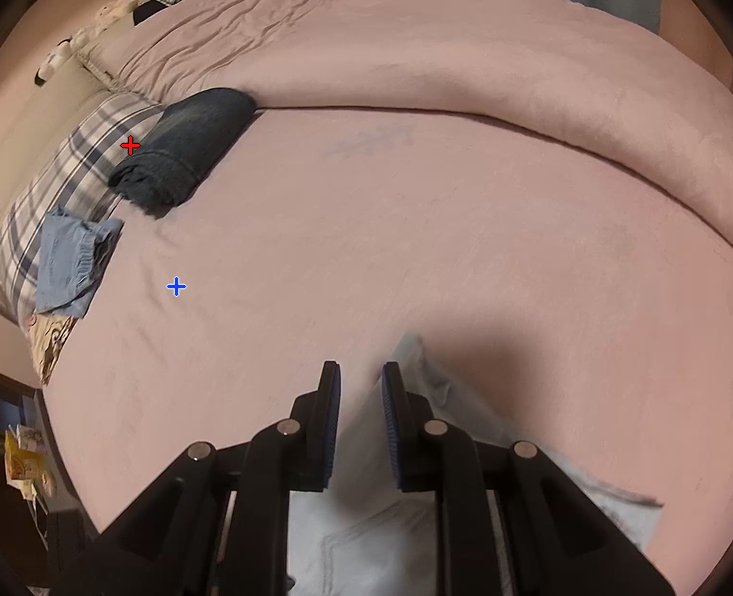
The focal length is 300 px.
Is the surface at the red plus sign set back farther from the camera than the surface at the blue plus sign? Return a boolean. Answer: True
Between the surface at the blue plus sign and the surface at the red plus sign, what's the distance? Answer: About 42.5 centimeters
